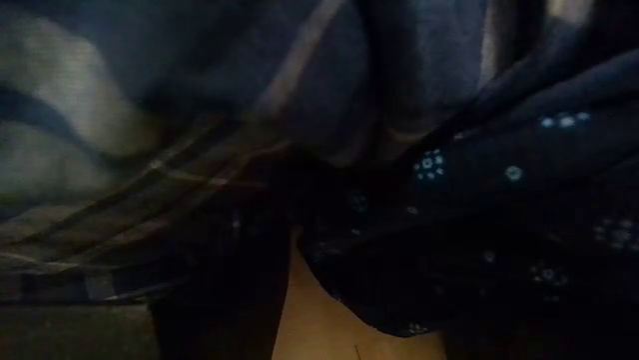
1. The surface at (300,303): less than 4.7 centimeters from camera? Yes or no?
no
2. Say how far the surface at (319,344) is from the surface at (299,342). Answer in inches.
approx. 0.3 inches
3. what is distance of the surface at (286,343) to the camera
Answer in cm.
approx. 10.9 centimeters
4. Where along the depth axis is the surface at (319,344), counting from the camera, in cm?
approx. 11.1 centimeters
